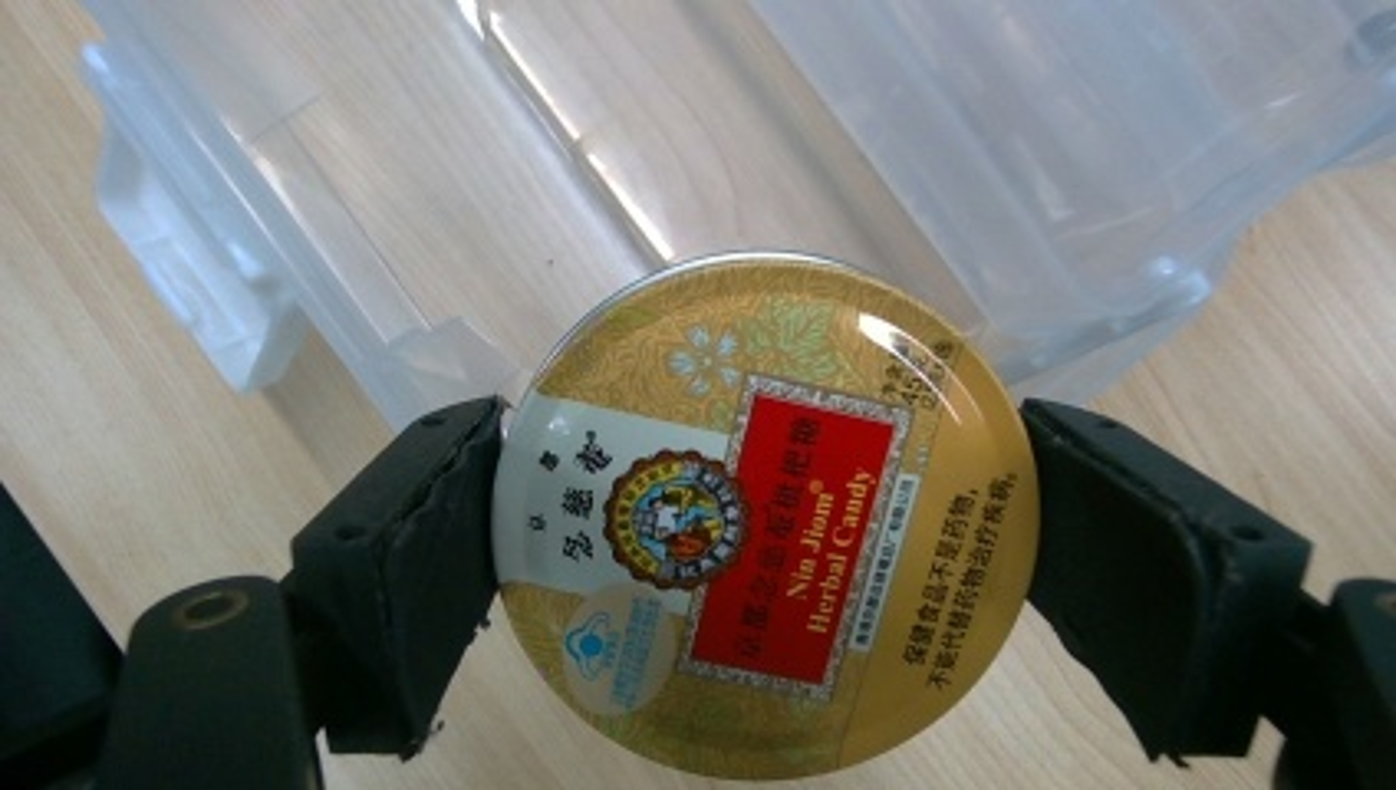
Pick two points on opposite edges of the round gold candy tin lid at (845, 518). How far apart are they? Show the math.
Physical size ≈ 6.6 cm
Endpoints: (495, 518), (1035, 518)
Apparent size = 1035 − 495 = 540 px
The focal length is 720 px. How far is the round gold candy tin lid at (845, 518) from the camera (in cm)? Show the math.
Distance = focal length × physical size ÷ apparent size = 720 × 6.6 ÷ 540 = 8.8 cm
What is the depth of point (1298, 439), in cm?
27.2
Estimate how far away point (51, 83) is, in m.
0.243
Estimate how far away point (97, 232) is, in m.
0.240
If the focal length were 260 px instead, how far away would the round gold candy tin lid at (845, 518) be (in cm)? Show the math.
Distance = focal length × physical size ÷ apparent size = 260 × 6.6 ÷ 540 = 3.2 cm
